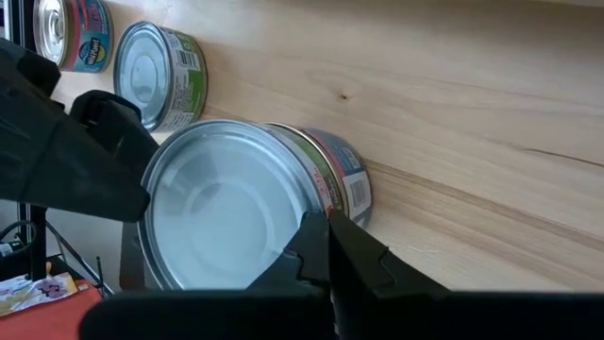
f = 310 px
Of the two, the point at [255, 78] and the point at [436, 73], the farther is the point at [255, 78].
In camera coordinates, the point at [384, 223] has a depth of 17.5 cm.
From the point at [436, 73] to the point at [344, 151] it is 5.8 cm.
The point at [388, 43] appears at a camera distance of 16.0 cm.
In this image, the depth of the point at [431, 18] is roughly 14.6 cm.
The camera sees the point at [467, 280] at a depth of 15.4 cm.
